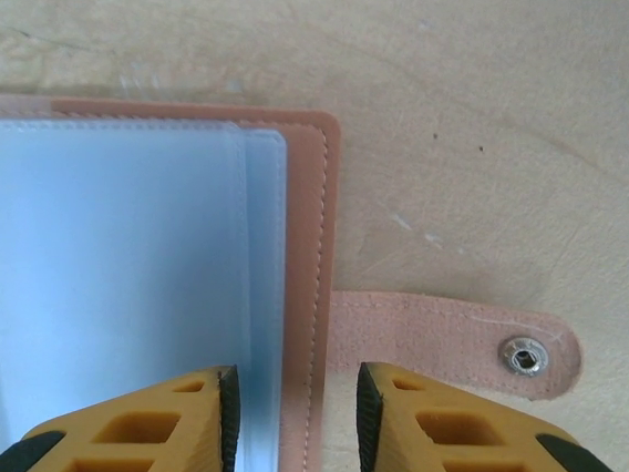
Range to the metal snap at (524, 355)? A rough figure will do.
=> 5 in
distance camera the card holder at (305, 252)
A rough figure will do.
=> 4 in
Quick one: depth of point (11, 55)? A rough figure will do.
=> 3 in
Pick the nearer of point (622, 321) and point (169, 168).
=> point (169, 168)
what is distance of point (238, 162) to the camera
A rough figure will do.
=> 4 in
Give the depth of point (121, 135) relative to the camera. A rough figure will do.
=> 3 in
